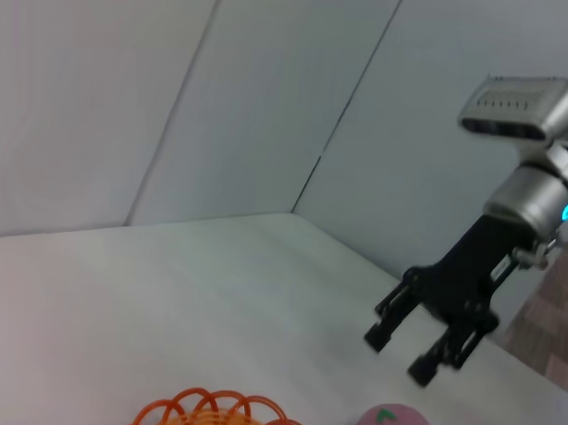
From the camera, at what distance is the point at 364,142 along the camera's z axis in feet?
2.891

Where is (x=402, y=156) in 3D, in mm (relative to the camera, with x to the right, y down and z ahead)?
(179, -85, 855)

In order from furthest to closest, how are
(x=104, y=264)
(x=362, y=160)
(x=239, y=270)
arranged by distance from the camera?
(x=362, y=160) → (x=239, y=270) → (x=104, y=264)

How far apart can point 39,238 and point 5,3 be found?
8.28 inches

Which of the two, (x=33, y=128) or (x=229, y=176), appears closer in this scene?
(x=33, y=128)

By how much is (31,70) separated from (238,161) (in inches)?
12.76

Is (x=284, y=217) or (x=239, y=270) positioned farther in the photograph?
(x=284, y=217)

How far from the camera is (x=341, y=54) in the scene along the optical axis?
2.604ft

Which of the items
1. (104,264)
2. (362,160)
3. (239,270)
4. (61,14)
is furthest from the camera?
(362,160)

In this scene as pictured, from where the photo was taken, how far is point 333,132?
90.2 centimetres

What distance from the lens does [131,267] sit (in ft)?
1.768

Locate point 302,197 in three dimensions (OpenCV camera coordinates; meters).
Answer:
(0.032, -0.025, 0.936)

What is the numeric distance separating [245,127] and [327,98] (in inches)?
7.24

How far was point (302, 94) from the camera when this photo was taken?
2.505ft

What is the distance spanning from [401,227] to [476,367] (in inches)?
9.45

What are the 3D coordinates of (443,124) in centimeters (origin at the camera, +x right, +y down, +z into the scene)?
(23.1, -12.8, 82.4)

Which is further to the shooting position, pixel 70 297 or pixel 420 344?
pixel 420 344

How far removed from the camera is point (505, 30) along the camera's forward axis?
777mm

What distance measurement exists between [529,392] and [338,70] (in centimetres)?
49.5

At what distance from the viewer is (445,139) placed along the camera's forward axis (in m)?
0.825

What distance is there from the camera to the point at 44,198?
0.505 m

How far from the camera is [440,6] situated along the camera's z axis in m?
0.815

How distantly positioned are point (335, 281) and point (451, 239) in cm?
20.5
